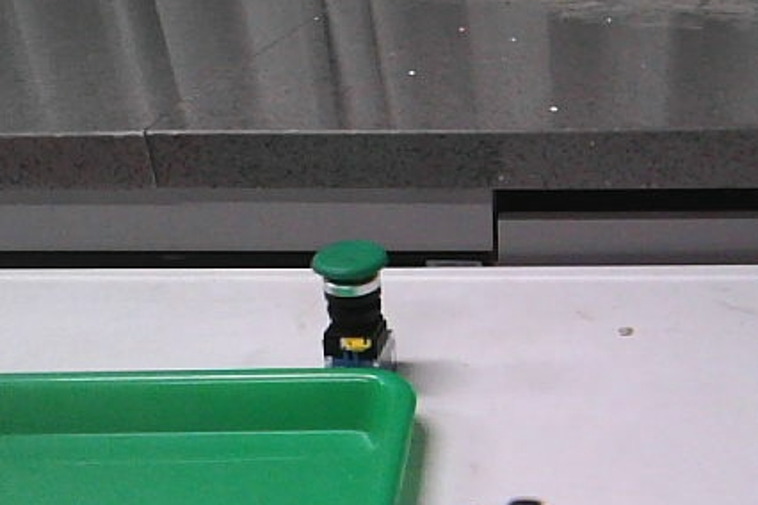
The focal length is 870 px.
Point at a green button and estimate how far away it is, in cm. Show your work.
Location: (346, 260)
Edges: (312, 261), (387, 261)
Size in the image = 387 - 312 = 75 px
Actual size ≈ 3.7 cm
Distance from the camera = focal length × actual size / size in the image = 870 × 3.7 / 75 = 42.9 cm
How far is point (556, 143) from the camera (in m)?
0.56
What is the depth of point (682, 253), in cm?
60.6
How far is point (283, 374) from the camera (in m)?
0.44
